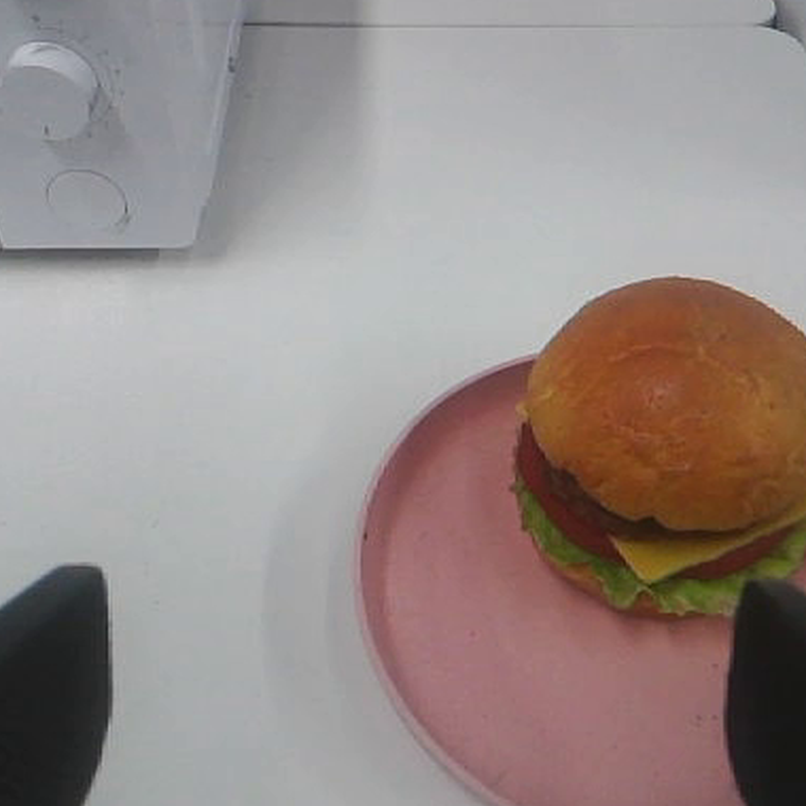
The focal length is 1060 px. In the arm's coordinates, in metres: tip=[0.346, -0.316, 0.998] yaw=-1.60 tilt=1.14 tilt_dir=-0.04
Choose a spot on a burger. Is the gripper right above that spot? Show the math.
Burger: pixel (679, 442)
Spot straight below the gripper: below the image
Error right in the image ≈ 0.088 m
Error up in the image ≈ 0.159 m
Image right, in the arm's axes = (cos(yaw), sin(yaw)) = (cos(-1.60), sin(-1.60)) = (-0.029, -1.000)
Image up, in the arm's axes = (-sin(yaw), cos(yaw)) = (1.000, -0.029)
Move = error right · image right + error up · image up = 0.088 · (-0.029, -1.000) + 0.159 · (1.000, -0.029) = (0.156, -0.093) m
Target = tip + move = (0.346, -0.316) + (0.156, -0.093) = (0.502, -0.409) m
Distance to move = √(0.156² + (-0.093)²) = 0.182 m
Lined up (within 0.02 m)? 0.182 ≥ 0.02, so no
